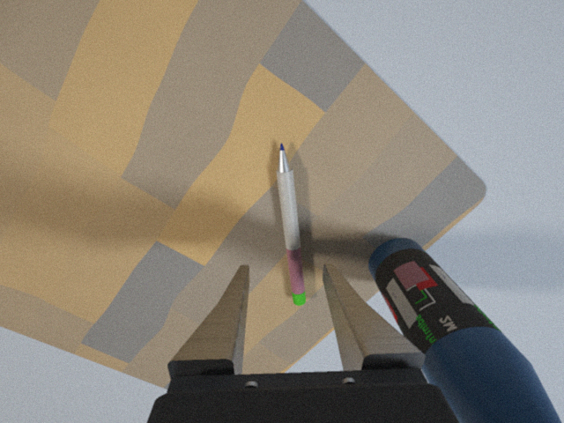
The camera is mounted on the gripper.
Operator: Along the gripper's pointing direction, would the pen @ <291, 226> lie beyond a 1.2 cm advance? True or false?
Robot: true
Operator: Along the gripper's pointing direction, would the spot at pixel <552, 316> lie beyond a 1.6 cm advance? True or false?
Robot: true
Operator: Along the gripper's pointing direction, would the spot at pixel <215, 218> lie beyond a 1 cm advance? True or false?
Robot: true
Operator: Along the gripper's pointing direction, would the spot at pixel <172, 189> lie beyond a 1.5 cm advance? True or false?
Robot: true
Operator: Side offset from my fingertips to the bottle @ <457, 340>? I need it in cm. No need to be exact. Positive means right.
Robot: 8
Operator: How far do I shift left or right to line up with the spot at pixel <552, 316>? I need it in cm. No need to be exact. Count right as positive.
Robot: 25
